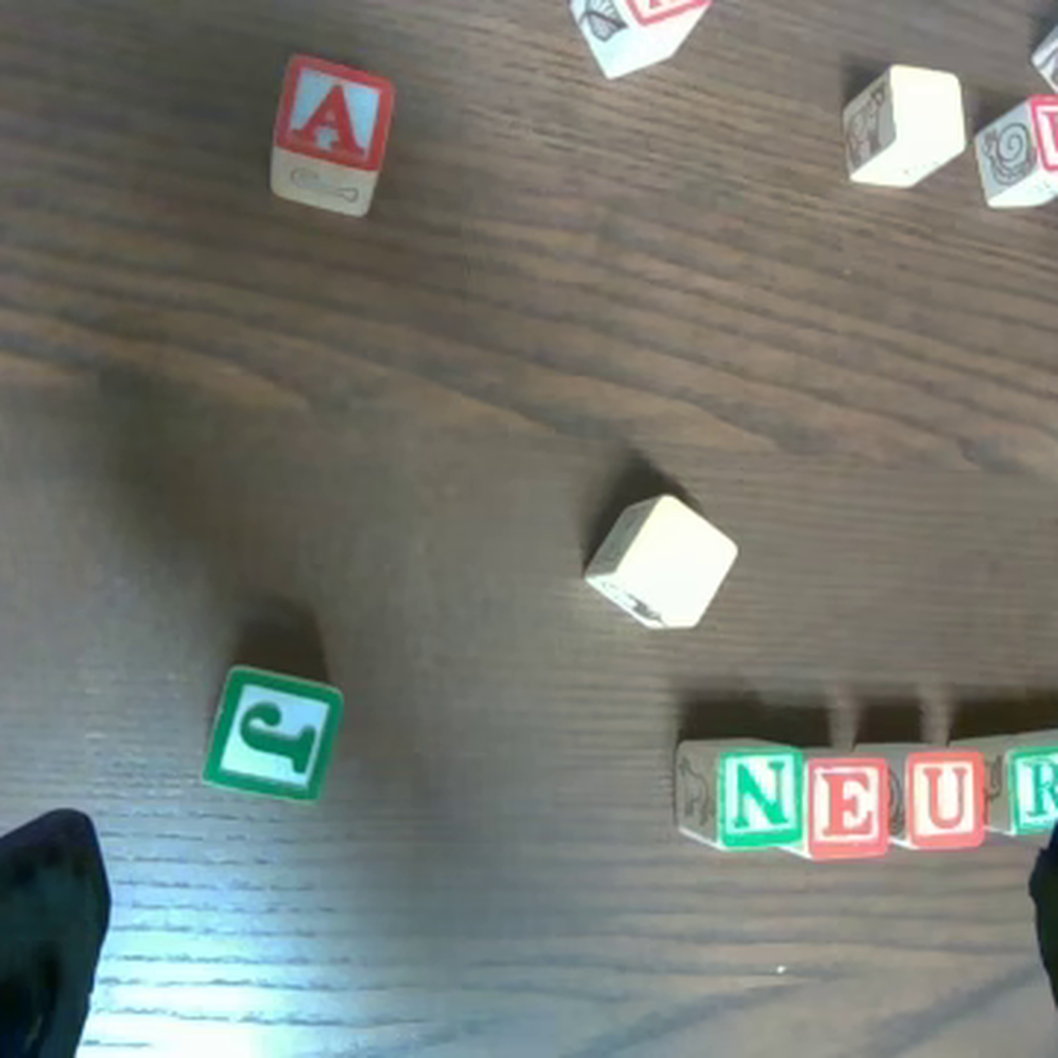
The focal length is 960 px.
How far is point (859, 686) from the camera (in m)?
0.339
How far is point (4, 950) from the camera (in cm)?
7.9
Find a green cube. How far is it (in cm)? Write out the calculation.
Pixel: (277, 718)
Edge pixels: (260, 793), (287, 678)
Apparent span = √((287 - 260)² + (793 - 678)²) = 118 px
Actual span ≈ 3.0 cm
Distance from the camera = focal length · actual span / apparent span = 960 · 3.0 / 118 = 24.4 cm
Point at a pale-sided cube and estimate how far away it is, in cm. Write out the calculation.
Pixel: (903, 119)
Edge pixels: (844, 126), (965, 126)
Apparent span = 965 - 844 = 121 px
Actual span ≈ 4.2 cm
Distance from the camera = focal length · actual span / apparent span = 960 · 4.2 / 121 = 33.3 cm
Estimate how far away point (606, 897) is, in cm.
30.2
